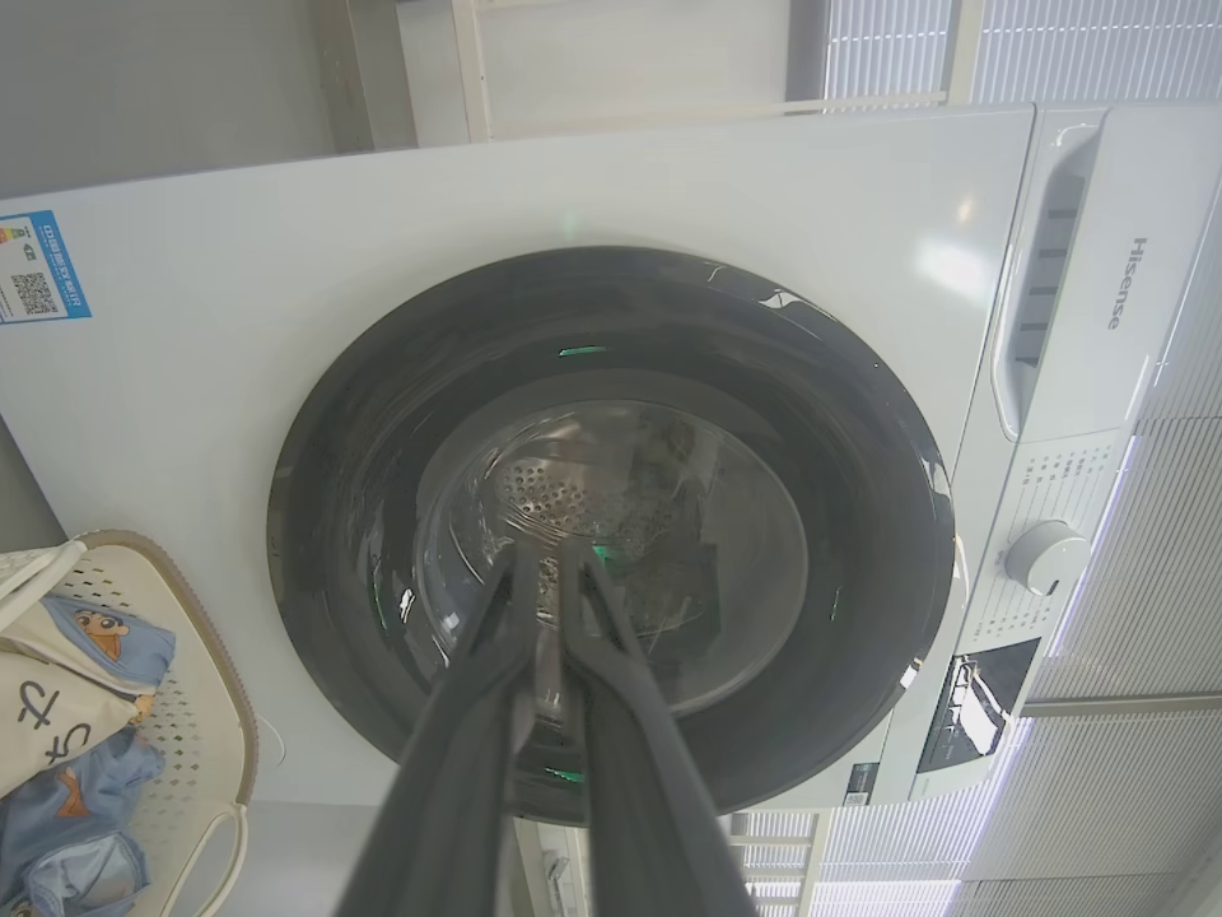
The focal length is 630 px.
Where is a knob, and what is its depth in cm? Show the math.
Location: (1046, 555)
Edge pixels: (1027, 588), (1068, 525)
Apparent size = sqrt((1068 - 1027)^2 + (588 - 525)^2) = 75 px
Real size ≈ 5.6 cm
Depth = focal length * real size / apparent size = 630 * 5.6 / 75 = 47.0 cm
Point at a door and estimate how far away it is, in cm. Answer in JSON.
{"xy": [831, 419], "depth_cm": 39.3}
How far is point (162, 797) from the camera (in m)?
0.528
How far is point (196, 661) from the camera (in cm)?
50.4
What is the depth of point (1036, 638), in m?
0.535
